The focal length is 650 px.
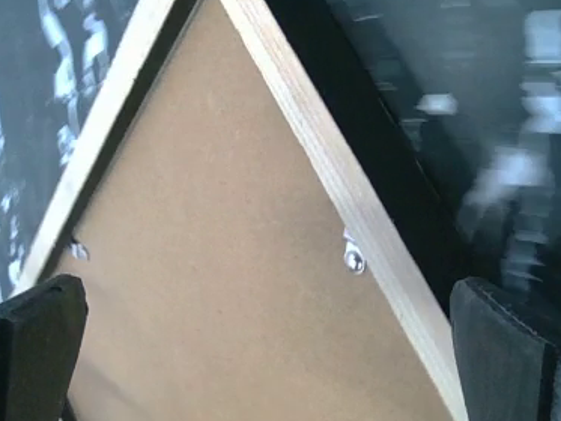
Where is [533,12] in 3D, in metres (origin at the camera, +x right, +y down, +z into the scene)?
(0.055, -0.043, 0.140)

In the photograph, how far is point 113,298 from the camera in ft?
1.10

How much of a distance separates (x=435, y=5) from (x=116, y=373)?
27.6cm

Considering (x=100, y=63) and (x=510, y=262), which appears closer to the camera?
(x=510, y=262)

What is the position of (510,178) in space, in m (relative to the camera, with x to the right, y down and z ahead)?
(0.055, -0.008, 0.154)

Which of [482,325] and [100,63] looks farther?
[100,63]

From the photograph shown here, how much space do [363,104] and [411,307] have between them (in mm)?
55

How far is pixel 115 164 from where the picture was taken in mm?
299

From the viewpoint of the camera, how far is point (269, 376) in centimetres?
24.1

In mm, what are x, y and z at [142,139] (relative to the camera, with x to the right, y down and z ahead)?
(-57, -30, 273)

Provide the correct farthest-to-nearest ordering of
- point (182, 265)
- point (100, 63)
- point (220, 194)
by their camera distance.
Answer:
point (100, 63) → point (182, 265) → point (220, 194)

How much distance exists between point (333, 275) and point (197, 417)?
0.13 metres

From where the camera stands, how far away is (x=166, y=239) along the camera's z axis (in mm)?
277

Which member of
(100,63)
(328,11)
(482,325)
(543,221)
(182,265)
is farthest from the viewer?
(100,63)

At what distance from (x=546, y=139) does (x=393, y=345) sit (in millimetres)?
75

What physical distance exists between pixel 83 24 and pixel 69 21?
1.4 centimetres

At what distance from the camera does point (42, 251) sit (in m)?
0.38

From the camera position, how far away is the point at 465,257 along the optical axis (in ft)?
0.54

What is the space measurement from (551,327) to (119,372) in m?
0.29

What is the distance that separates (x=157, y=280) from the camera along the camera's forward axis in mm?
293

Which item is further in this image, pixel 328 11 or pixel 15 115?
pixel 15 115

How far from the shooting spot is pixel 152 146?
0.876ft

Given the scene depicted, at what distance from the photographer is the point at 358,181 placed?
165 millimetres
